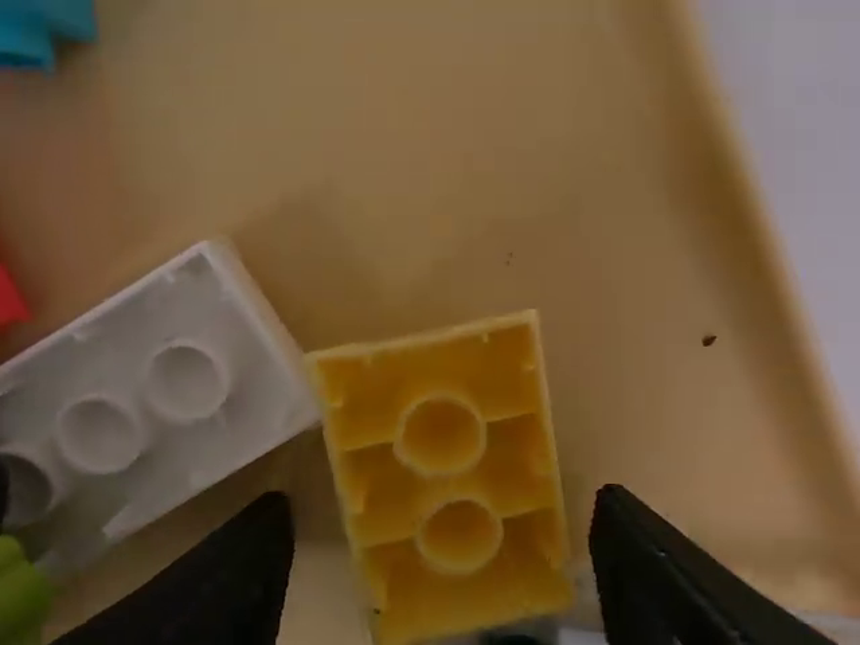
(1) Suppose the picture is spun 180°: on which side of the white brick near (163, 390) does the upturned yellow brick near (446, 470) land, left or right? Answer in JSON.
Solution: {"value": "left"}
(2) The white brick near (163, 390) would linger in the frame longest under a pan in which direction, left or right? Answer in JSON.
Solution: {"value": "left"}
